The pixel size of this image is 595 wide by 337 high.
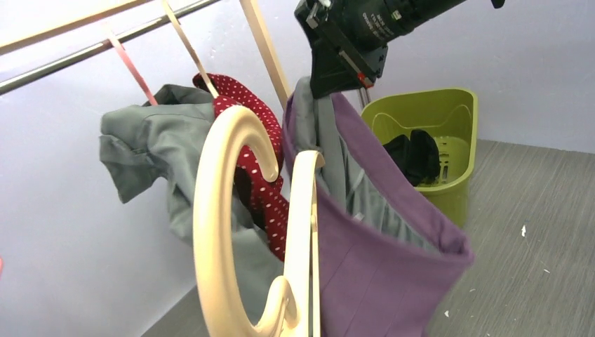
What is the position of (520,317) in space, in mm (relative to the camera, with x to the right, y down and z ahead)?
(304, 200, 409)

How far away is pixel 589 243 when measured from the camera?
0.416 meters

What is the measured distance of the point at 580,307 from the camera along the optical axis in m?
0.392

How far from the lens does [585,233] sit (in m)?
0.422

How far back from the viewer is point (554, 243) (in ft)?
1.409

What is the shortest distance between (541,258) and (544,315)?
75 millimetres

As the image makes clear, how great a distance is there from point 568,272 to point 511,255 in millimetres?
65

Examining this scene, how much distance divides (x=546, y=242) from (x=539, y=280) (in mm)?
56

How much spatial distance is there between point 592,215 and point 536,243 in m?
0.084

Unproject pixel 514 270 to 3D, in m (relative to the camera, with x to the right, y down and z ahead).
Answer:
(0.314, 0.144, 0.432)

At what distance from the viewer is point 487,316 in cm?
42.1

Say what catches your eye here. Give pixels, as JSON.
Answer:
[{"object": "hanger", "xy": [304, 232]}, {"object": "skirt", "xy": [378, 266]}]

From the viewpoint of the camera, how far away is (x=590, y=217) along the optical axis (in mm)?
428

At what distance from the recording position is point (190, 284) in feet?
1.988

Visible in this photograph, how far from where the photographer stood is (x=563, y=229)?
0.433 m
